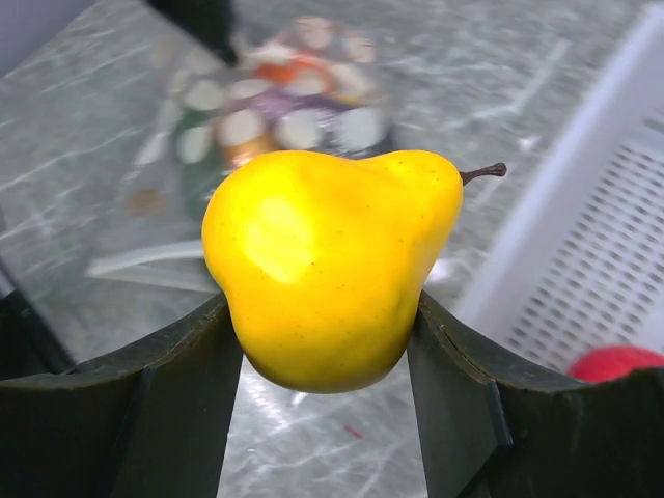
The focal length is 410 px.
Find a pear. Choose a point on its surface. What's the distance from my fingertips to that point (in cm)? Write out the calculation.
Where the fingertips would meet: at (325, 297), depth ≈ 14.9 cm
Pear: at (332, 259), depth ≈ 10.3 cm
Ahead = object depth - fingertip depth = 10.3 - 14.9 = -4.6 cm
Right of the fingertips ≈ 0.3 cm
Down from the fingertips ≈ -1.5 cm
Distance = √(ahead² + right² + down²) = √((-4.6)² + 0.3² + (-1.5)²) = 4.8 cm
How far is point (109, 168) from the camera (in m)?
0.413
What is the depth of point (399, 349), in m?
0.121
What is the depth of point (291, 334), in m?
0.105
